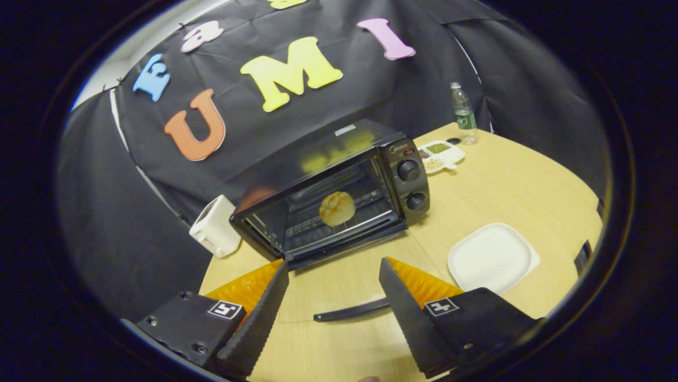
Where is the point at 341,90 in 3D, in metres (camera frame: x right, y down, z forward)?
(0.016, -0.451, 0.639)

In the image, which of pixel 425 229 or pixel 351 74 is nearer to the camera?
pixel 425 229

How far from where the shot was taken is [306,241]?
382 mm

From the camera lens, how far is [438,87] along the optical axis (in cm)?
64.5

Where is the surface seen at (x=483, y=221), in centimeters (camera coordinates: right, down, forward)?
(28.7, 6.9, 28.0)

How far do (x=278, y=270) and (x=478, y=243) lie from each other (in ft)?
1.07

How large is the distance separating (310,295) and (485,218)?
0.39 metres

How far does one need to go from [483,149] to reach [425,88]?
43.4 centimetres

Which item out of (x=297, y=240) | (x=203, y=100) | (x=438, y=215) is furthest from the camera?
(x=203, y=100)

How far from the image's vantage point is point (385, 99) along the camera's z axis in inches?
26.28

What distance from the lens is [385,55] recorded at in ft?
1.87

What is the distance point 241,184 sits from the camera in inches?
28.88

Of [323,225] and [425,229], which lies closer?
[425,229]

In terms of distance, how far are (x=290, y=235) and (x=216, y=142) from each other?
57.9 cm

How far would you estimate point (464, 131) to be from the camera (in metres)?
0.45

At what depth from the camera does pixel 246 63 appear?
20.58 inches

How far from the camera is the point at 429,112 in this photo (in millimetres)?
702

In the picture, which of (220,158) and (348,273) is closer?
(348,273)

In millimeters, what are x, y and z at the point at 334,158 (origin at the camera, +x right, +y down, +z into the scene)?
(-7, -61, 305)

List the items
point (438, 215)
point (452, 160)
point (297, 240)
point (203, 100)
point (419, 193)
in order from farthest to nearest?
point (203, 100) → point (452, 160) → point (297, 240) → point (438, 215) → point (419, 193)

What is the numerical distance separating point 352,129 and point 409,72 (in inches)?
20.59

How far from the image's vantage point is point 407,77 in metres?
0.62

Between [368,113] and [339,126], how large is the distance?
0.14 meters
